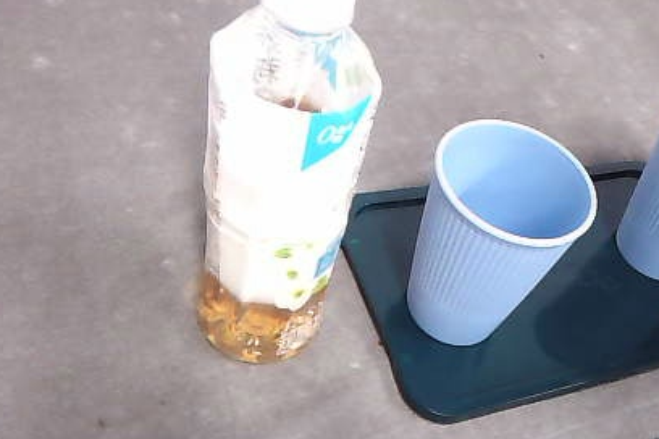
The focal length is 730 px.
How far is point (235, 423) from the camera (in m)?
0.361
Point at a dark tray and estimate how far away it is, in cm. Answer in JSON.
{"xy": [598, 321], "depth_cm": 45.5}
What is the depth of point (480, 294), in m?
0.369
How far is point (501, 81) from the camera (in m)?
0.585
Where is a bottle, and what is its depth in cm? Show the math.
Location: (293, 75)
Endpoints: (207, 143), (363, 151)
Apparent span = sqrt((363 - 207)**2 + (151 - 143)**2) = 156 px
True span ~ 5.9 cm
Distance from the camera = focal length * true span / apparent span = 730 * 5.9 / 156 = 27.6 cm
